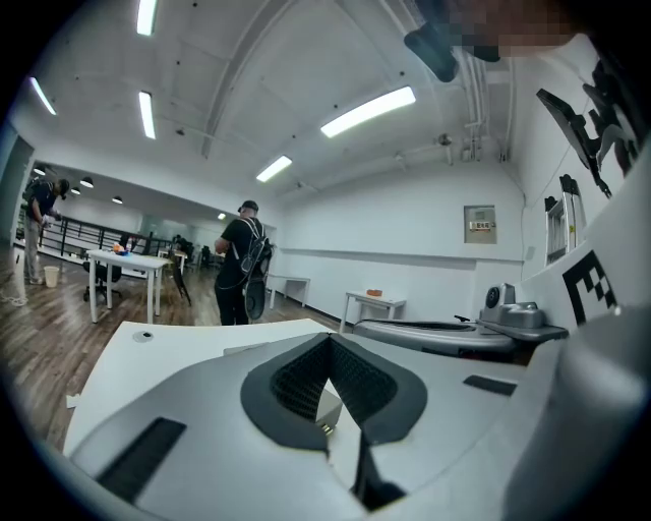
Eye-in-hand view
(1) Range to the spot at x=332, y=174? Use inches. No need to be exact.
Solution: 122 inches.
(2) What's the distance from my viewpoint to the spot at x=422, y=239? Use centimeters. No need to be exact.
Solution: 213 centimeters.
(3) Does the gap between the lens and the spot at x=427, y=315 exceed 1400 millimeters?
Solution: Yes.
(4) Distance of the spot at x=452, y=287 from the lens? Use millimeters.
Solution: 1817 millimeters.
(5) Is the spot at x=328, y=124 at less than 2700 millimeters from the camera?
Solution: Yes.
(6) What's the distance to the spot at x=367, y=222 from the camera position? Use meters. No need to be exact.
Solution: 2.82 meters.
